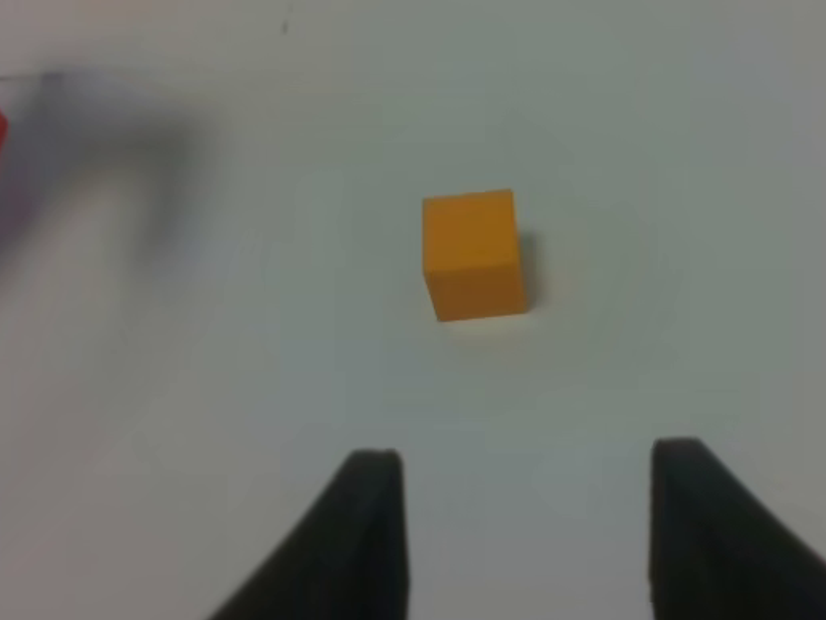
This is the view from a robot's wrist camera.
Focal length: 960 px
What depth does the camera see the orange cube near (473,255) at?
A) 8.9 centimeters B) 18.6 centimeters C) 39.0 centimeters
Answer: C)
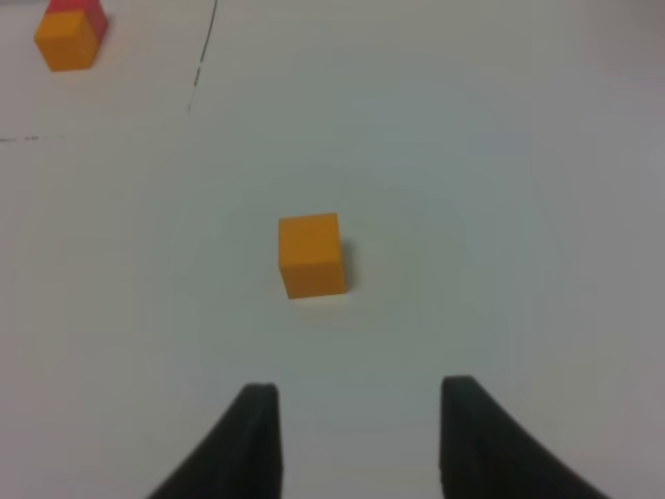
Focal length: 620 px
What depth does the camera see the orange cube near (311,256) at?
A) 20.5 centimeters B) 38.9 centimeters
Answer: B)
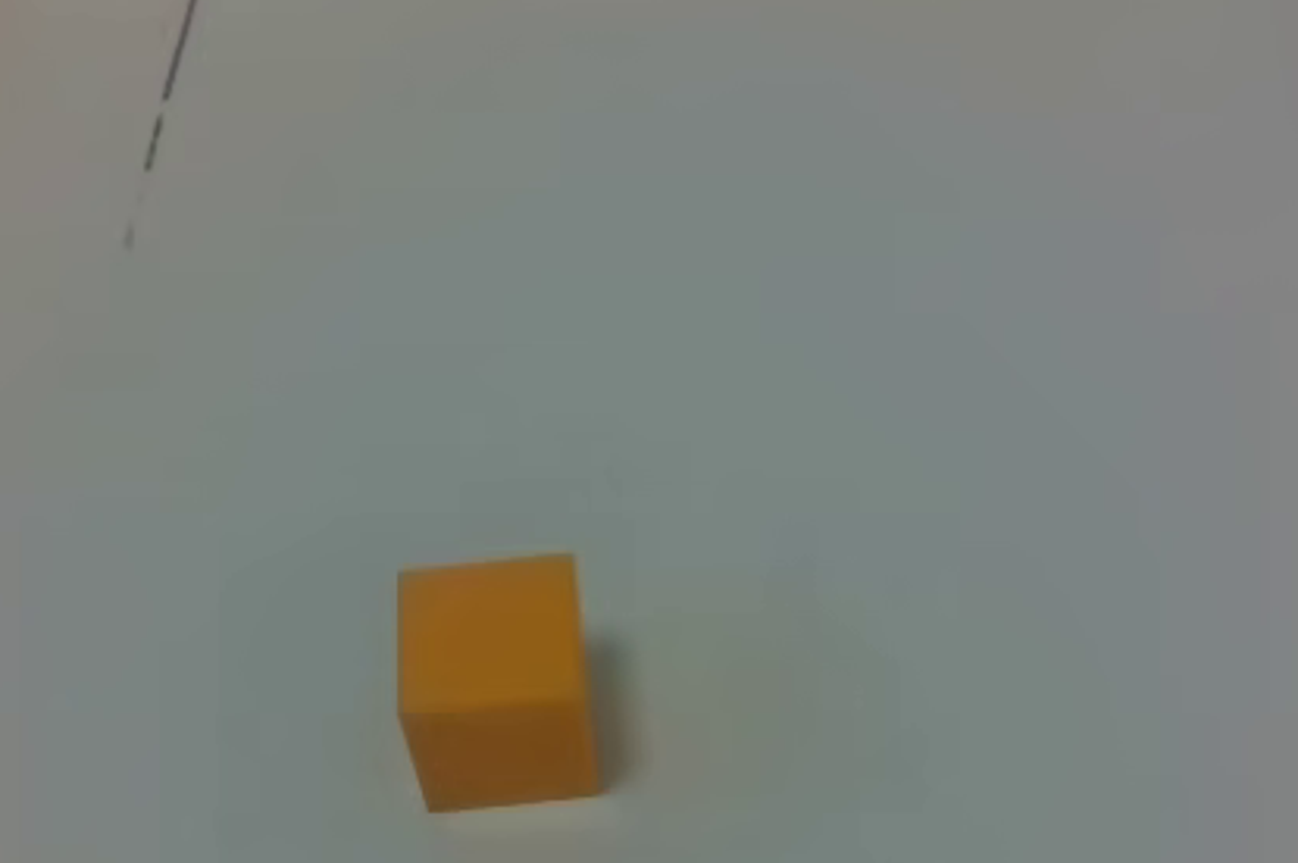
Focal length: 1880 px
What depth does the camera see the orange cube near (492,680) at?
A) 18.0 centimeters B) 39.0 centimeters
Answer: B)
